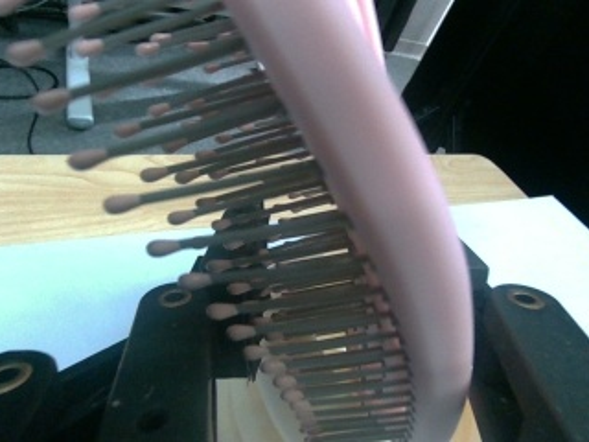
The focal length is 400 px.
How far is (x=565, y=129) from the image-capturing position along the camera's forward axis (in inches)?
37.51

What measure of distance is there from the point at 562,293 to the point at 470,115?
3.167ft

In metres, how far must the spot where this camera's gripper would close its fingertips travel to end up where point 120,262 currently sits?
0.153

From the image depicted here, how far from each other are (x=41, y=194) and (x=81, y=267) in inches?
3.27

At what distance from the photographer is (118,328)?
0.648 ft

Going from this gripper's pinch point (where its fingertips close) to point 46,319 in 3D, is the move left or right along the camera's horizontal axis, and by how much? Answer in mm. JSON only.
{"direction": "left", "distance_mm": 127}

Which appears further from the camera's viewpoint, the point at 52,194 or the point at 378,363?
the point at 52,194

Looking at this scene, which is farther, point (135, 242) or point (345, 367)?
point (135, 242)

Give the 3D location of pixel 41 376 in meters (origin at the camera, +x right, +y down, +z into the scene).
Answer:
(-0.036, 0.022, 0.056)

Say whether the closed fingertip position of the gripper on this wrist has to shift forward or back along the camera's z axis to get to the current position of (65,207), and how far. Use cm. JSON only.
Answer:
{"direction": "forward", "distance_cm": 14.6}

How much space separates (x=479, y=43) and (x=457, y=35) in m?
0.070

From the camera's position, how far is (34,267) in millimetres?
204

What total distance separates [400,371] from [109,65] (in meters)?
1.669

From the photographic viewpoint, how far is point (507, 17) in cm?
105.2

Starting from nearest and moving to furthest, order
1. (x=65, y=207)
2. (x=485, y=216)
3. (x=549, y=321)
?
1. (x=549, y=321)
2. (x=65, y=207)
3. (x=485, y=216)

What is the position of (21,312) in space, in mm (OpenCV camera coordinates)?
(-131, 44, 187)

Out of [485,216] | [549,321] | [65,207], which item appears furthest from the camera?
[485,216]

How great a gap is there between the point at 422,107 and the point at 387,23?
1032 millimetres

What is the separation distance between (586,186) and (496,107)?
312 mm

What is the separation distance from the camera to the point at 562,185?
3.202 feet

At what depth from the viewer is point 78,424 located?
57 millimetres

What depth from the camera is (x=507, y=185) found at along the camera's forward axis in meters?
0.481

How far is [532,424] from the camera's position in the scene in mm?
55

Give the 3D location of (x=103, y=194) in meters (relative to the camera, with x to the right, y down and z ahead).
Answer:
(-0.133, -0.019, 0.277)

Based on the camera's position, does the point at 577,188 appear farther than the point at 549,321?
Yes

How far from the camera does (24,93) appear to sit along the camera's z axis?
1.208m

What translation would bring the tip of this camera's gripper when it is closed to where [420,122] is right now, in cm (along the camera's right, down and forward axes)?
(41.6, -34.0, 123.7)
